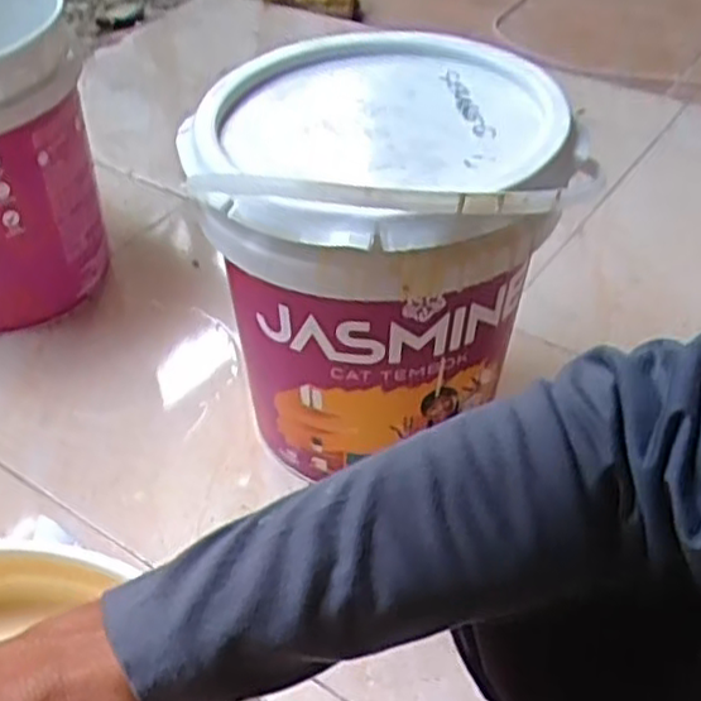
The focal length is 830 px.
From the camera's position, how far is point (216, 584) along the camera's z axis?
28.1 cm

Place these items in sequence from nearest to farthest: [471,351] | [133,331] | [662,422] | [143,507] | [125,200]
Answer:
[662,422] → [471,351] → [143,507] → [133,331] → [125,200]

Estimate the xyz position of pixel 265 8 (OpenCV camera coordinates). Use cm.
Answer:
(-18.6, -73.3, 185.7)

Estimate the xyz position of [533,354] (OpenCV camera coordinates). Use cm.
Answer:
(20.8, 0.6, 98.8)

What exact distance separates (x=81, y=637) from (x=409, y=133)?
524mm

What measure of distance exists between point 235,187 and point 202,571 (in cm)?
37.5

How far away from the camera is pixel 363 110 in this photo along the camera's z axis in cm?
70.5

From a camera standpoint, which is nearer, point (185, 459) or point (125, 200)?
point (185, 459)

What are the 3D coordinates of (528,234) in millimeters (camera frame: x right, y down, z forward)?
(124, -80, 614)

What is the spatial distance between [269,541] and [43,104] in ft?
2.49

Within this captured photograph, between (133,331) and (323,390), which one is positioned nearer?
(323,390)

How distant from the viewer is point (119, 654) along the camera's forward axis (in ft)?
0.86

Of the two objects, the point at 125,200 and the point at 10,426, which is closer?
the point at 10,426

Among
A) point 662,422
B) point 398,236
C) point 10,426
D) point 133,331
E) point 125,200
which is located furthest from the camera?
point 125,200

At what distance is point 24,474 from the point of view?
2.832ft

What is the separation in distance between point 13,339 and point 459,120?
2.021 feet

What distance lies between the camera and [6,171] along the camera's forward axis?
0.90 metres

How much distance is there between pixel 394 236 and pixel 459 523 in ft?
1.04

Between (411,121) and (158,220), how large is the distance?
2.331 feet

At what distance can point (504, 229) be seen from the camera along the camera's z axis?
0.59 metres

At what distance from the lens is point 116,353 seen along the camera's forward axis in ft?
3.27

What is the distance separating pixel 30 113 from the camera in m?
0.89

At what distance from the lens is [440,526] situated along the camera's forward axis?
11.73 inches
